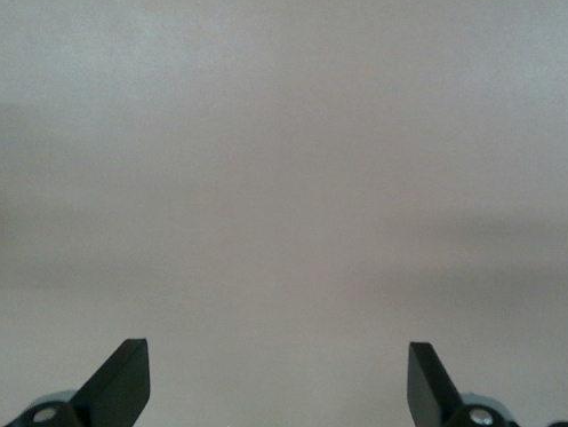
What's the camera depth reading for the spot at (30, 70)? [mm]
Estimated at 574 mm.
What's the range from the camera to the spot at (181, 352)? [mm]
642 mm or so.
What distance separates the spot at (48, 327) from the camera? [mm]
650 mm.
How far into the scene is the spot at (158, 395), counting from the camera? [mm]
Somewhere near 659 mm.
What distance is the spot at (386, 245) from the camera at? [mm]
About 583 mm.
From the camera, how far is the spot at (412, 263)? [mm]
It's about 586 mm away.
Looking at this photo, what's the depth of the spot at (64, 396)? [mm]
Its depth is about 672 mm.
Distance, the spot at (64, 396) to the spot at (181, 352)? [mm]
Around 190 mm, point to point.
